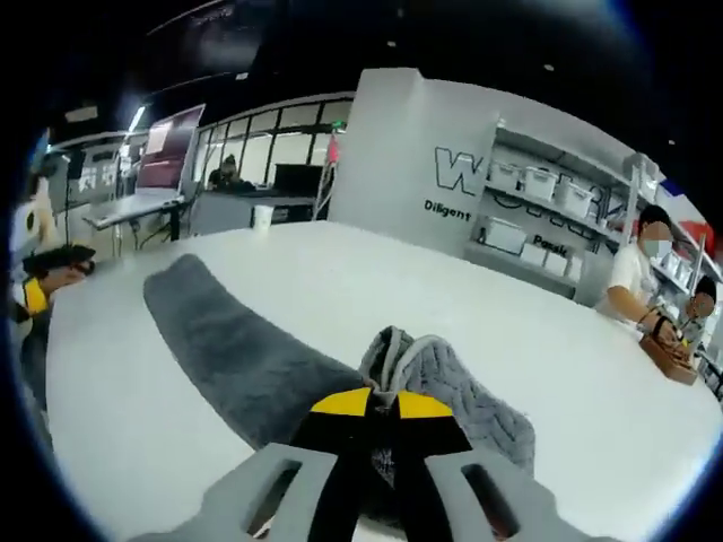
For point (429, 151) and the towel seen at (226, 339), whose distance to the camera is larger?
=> point (429, 151)
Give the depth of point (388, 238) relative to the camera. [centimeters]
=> 103
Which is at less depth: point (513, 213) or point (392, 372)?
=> point (392, 372)
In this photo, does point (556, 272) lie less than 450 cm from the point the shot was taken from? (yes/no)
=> yes
